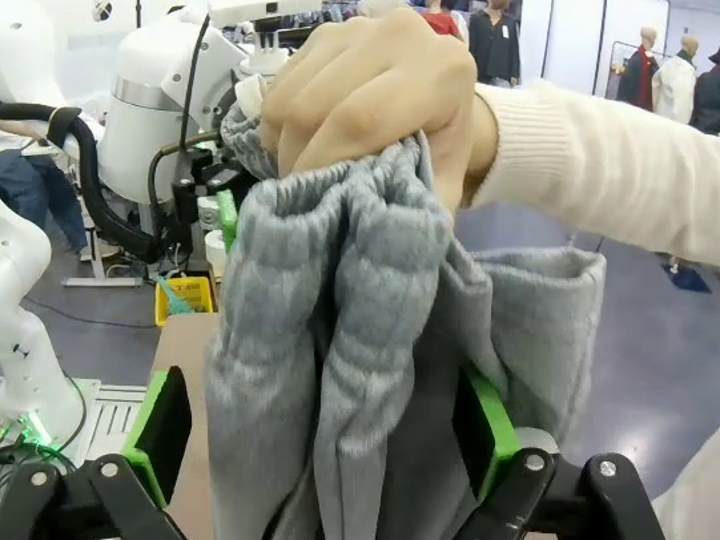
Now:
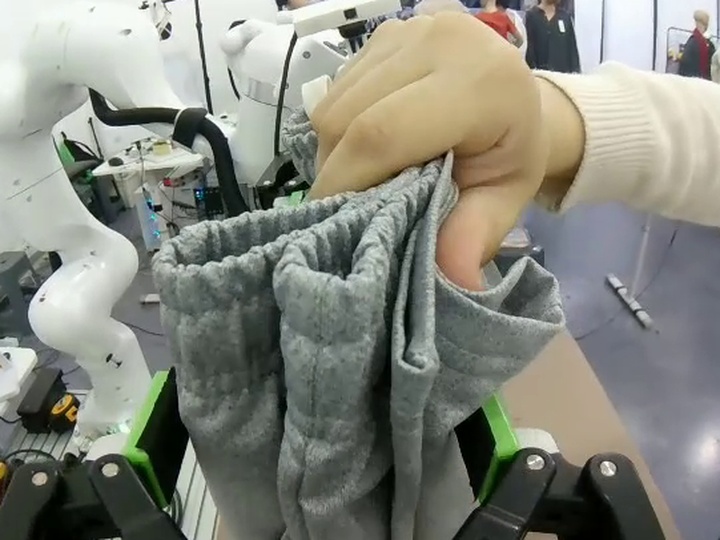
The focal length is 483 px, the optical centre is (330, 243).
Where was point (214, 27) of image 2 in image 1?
[154, 10]
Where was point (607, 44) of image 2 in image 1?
[551, 53]
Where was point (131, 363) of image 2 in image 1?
[38, 354]
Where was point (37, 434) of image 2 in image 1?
out of view
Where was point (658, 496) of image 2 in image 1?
hidden
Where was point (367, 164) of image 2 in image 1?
moved
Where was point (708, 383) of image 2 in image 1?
[628, 393]
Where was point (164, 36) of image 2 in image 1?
[102, 17]
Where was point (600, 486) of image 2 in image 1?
on the gripper
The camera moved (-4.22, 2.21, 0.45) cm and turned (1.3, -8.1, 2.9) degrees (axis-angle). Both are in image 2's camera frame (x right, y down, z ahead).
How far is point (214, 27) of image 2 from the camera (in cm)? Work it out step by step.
In image 1: (154, 10)
Lens distortion: too large to triangulate
Depth by eye ≈ 360.9 cm
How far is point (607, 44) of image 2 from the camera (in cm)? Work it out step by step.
In image 1: (551, 53)
Lens distortion: too large to triangulate
Depth by eye ≈ 491.4 cm
